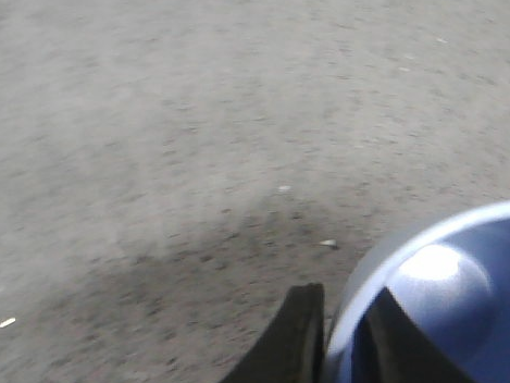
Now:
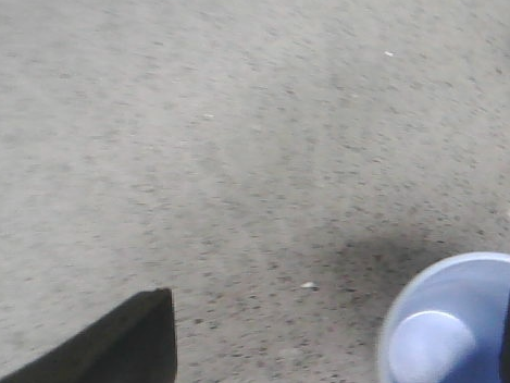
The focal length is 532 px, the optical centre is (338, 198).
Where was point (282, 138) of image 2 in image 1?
[332, 89]
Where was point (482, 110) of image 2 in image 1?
out of view
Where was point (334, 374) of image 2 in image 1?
hidden
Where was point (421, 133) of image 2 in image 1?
[461, 119]
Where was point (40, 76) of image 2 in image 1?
out of view
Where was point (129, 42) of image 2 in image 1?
out of view
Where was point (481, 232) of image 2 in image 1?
hidden
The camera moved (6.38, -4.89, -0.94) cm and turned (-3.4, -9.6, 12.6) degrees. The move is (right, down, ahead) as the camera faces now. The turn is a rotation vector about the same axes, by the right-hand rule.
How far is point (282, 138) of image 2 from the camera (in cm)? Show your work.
In image 1: (332, 89)
Lens distortion: small
Corrected for the turn = (332, 89) rotated by (3.4, 9.6, -12.6) degrees = (394, 49)
Parallax in x = 394 - 282 = 112 px
Pixels from centre = 394 - 338 = 56 px
Depth = (focal length · move right - pixels from centre · move ahead) / parallax = (532 · 6.38 - 56 · (-0.94)) / 112 = (3394.16 - (-52.64)) / 112 = 3446.8 / 112 = 30.8 cm
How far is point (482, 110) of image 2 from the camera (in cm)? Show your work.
In image 1: out of view, so can't triangulate
Depth ≈ 31.7 cm
